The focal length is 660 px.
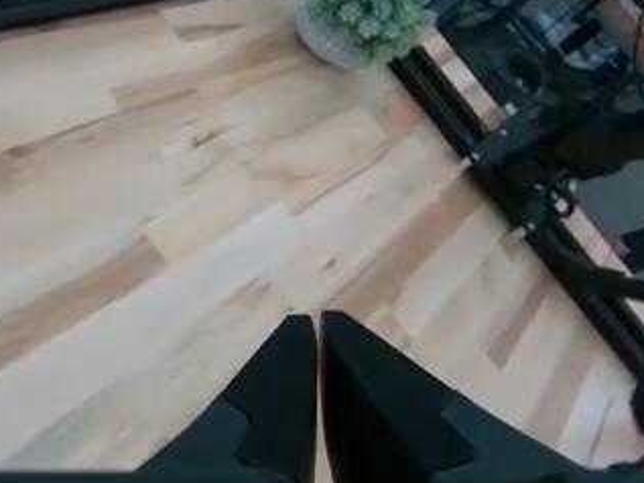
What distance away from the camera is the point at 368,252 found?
0.64 metres

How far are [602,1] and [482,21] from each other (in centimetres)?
110.6

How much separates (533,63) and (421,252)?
8.183 ft

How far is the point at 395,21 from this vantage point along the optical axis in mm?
666

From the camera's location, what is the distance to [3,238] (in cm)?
40.7

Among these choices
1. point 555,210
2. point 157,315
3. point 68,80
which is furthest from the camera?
point 555,210

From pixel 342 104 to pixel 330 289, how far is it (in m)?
0.25

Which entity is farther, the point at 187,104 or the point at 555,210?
the point at 555,210

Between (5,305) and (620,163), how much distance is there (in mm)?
623

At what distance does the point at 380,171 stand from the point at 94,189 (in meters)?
0.34

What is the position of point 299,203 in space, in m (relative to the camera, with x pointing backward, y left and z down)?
(-0.610, 0.023, -0.035)

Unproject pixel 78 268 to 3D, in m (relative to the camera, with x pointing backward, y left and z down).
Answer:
(-0.432, 0.166, 0.019)

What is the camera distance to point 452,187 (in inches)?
31.33

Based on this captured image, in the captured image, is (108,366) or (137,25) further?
(137,25)

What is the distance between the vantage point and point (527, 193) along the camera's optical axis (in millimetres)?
839

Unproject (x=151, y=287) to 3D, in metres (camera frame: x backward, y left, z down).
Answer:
(-0.464, 0.123, 0.033)

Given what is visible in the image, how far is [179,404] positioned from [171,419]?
1.2 cm

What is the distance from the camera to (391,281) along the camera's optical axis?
2.104ft

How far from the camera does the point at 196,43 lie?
62.4cm

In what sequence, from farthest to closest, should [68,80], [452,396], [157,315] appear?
[68,80]
[157,315]
[452,396]

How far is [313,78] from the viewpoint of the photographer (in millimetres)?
726

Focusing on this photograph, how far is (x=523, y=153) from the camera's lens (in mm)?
825

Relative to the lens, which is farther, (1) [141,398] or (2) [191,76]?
(2) [191,76]
